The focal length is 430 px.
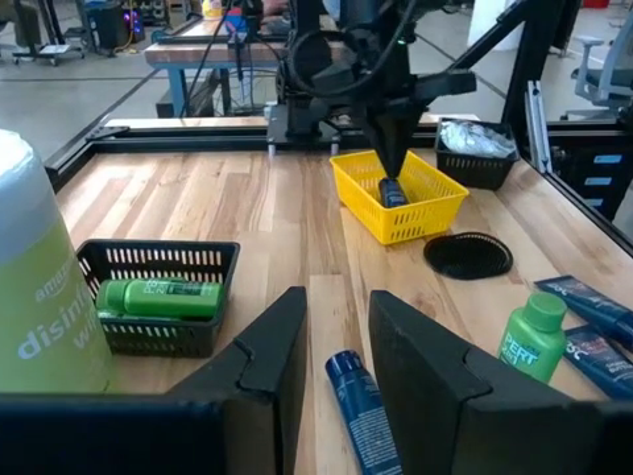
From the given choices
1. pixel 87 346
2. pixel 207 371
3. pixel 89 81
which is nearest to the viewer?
pixel 207 371

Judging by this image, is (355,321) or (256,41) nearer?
(355,321)

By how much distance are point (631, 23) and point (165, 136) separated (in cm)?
324.5

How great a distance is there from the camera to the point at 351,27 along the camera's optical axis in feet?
1.40

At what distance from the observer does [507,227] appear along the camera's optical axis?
0.54 metres

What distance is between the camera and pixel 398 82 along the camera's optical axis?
418 millimetres

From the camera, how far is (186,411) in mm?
34

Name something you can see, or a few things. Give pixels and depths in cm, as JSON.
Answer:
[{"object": "navy tube", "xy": [358, 404], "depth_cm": 30.1}]

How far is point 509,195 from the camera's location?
0.61 meters

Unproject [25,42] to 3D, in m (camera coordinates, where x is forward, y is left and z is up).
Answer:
(4.200, 2.955, 1.977)

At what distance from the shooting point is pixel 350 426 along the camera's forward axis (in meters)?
0.29

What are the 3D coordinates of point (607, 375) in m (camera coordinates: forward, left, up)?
(0.324, -0.218, -0.103)

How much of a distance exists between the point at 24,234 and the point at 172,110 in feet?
6.76

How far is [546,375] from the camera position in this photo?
286 mm

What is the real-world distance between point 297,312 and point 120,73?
16.115 ft

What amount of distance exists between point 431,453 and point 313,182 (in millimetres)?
584

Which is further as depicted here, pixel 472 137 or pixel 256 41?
pixel 256 41

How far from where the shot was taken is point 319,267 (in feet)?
1.53
